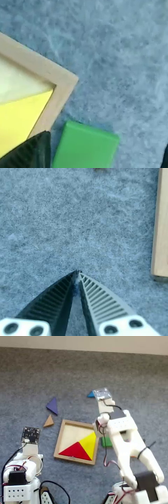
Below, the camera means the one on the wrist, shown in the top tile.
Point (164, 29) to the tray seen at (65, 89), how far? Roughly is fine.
3 inches
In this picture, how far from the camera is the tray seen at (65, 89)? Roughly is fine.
6 inches
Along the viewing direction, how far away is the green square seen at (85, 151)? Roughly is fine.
6 inches
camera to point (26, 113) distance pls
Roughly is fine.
6 inches
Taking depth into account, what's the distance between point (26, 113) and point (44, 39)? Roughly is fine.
2 inches
